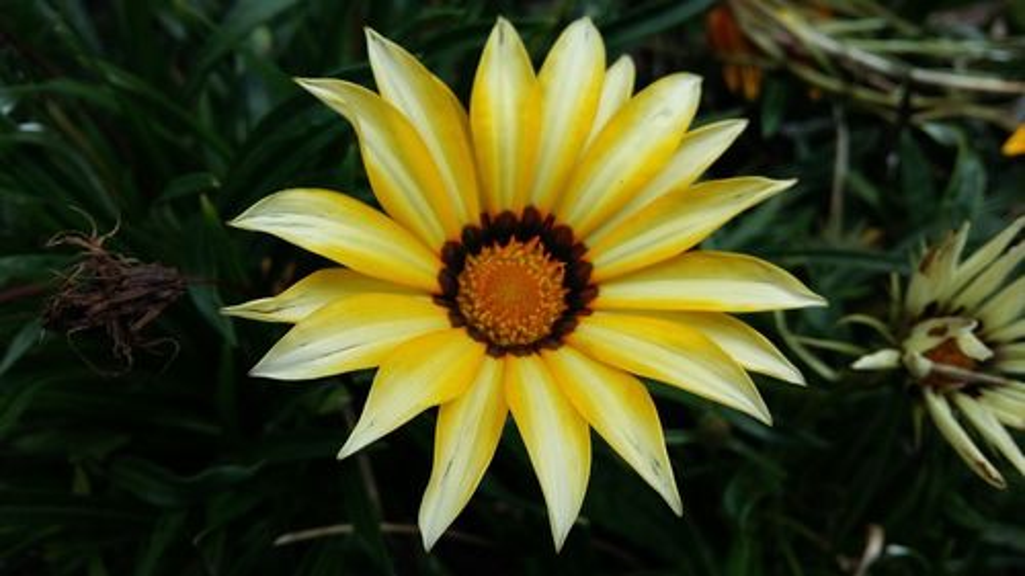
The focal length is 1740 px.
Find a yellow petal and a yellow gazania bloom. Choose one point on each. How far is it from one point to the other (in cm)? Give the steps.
Yellow petal: pixel (706, 285), depth ≈ 24.5 cm
Yellow gazania bloom: pixel (527, 265), depth ≈ 26.4 cm
Difference across the image ≈ 2.5 cm
Depth difference = 26.4 - 24.5 = 1.9 cm
Total distance = √(difference across the image² + depth difference²) = √(2.5² + 1.9²) = 3.1 cm
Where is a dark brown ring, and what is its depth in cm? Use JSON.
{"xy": [503, 236], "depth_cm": 26.4}
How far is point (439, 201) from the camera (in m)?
0.249
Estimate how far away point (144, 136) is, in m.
0.305
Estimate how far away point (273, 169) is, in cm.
28.5
